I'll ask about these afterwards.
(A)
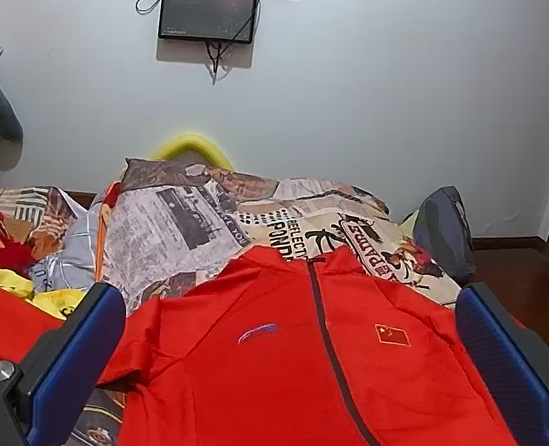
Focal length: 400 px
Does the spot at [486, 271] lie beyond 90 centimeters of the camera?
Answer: yes
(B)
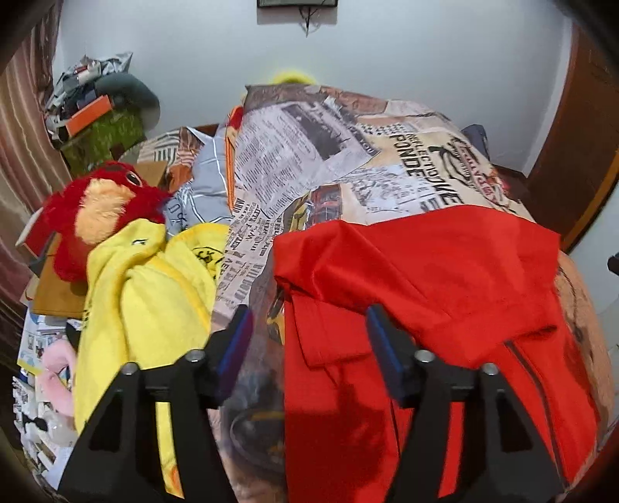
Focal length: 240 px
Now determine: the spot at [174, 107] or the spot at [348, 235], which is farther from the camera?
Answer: the spot at [174, 107]
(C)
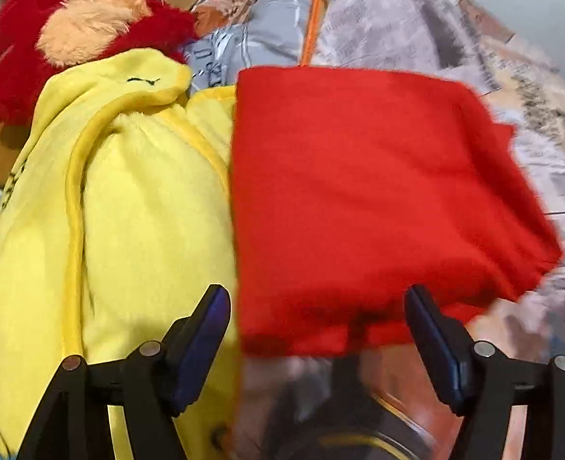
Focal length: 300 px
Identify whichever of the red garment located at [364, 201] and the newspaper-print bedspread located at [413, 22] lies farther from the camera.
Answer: the newspaper-print bedspread
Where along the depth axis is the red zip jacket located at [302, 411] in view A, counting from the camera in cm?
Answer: 41.4 centimeters
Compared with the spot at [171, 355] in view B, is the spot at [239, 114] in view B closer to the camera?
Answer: no
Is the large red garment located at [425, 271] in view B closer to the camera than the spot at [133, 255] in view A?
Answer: yes
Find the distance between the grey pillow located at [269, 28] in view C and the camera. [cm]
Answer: 30.4 centimeters
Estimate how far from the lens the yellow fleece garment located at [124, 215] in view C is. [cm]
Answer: 14.7 centimeters
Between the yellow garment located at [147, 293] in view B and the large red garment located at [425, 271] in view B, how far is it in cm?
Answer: 34.1 centimeters
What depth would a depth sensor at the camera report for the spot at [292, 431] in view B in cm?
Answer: 17.3 centimeters
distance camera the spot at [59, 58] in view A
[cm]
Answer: 148.1 centimeters
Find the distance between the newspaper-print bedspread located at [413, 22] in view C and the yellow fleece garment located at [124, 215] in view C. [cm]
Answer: 42.7 centimeters
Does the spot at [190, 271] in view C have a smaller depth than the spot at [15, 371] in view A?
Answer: no
